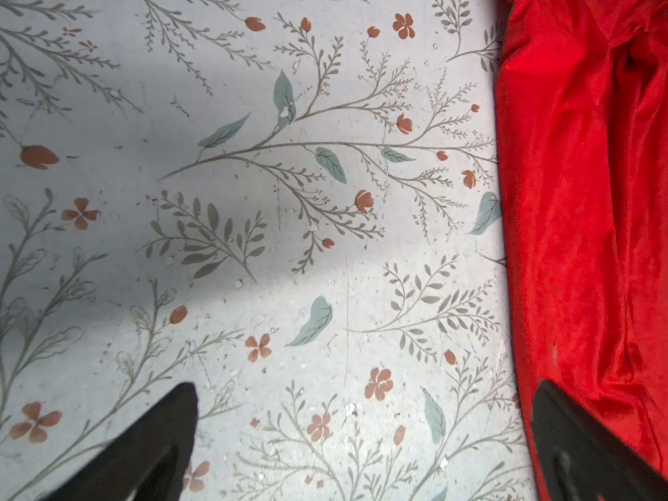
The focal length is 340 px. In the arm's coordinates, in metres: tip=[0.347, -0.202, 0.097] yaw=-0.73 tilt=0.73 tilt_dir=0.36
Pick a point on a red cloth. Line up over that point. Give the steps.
Red cloth: pixel (616, 330)
Spot straight below the gripper: (296, 343)
Gap right in the picture ~ 0.233 m
Gap up in the picture ~ -0.008 m (as if seen from straight overhead; perspective puts the point's pixel above the landing spot)
Picture right, in the arm's axes = (cos(yaw), sin(yaw)) = (cos(-0.73), sin(-0.73)) = (0.745, -0.667)
Picture up, in the arm's axes = (-sin(yaw), cos(yaw)) = (0.667, 0.745)
Move = gap right * picture right + gap up * picture up = 0.233 * (0.745, -0.667) + (-0.008) * (0.667, 0.745) = (0.168, -0.161) m
New position = tip + move = (0.347, -0.202) + (0.168, -0.161) = (0.515, -0.363) m
Distance to move = sqrt(0.168**2 + (-0.161)**2) = 0.233 m
Lined up before moving (within 0.02 m)? 0.233 >= 0.02, so no
